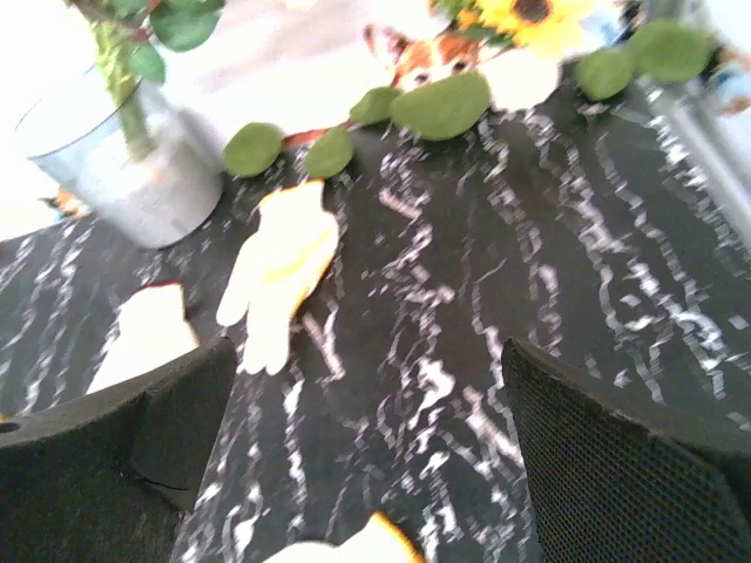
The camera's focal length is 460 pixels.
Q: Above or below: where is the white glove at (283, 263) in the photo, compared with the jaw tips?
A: Above.
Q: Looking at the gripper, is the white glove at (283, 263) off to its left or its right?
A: Left.
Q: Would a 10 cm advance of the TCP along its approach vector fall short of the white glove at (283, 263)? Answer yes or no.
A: Yes.
